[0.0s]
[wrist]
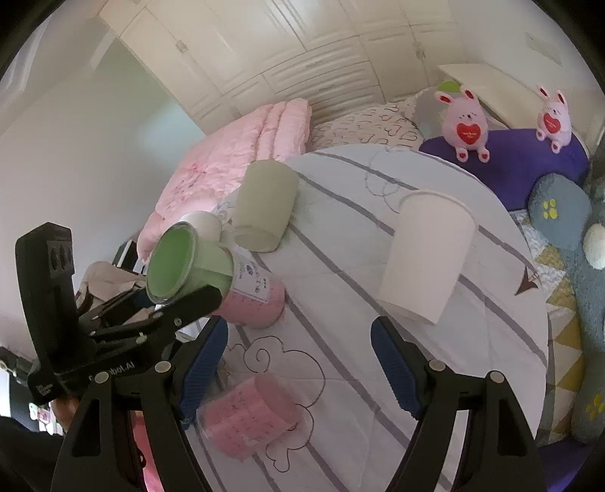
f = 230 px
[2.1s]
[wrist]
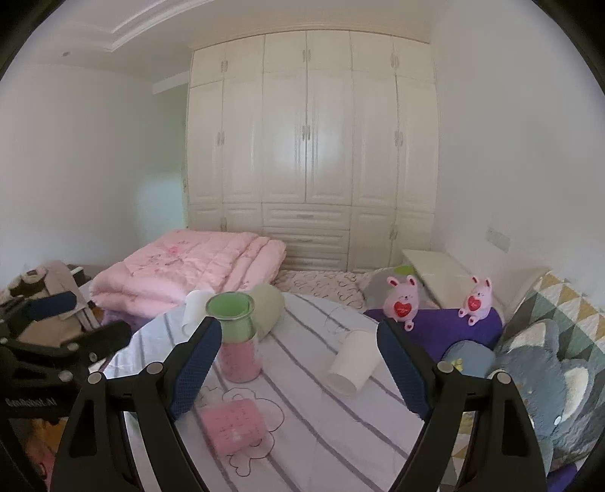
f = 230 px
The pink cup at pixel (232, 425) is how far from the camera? about 7.7 inches
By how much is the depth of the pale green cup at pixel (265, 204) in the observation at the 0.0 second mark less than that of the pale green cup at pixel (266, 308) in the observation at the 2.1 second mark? 6.1 inches
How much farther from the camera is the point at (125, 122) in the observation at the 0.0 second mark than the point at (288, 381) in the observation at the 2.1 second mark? 61.4 inches
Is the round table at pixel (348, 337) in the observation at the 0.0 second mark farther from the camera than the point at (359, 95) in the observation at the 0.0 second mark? no
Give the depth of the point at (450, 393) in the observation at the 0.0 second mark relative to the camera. about 2.1 inches
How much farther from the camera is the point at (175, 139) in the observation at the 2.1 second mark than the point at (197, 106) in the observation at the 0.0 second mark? 47.3 inches
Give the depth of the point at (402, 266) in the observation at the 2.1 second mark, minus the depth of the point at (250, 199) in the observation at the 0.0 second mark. 43.7 inches
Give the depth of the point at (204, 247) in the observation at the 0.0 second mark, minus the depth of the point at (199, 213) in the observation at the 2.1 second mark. -78.0 inches
